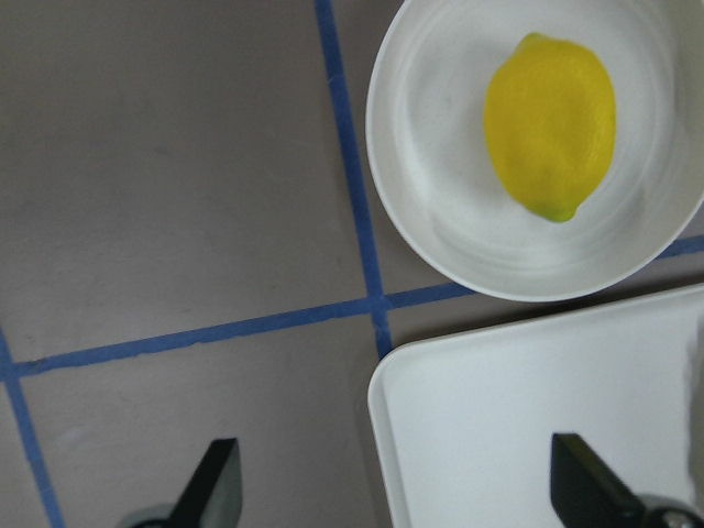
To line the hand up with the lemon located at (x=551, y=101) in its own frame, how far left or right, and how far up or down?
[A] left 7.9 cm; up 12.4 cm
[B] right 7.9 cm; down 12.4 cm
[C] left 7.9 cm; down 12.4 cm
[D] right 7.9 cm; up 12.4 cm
[D] right 7.9 cm; up 12.4 cm
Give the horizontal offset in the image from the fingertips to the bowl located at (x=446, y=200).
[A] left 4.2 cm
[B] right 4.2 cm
[B] right 4.2 cm
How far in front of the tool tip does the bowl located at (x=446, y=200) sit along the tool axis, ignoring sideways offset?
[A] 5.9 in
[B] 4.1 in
[A] 5.9 in
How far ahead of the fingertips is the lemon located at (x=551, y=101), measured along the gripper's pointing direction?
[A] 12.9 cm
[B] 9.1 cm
[B] 9.1 cm
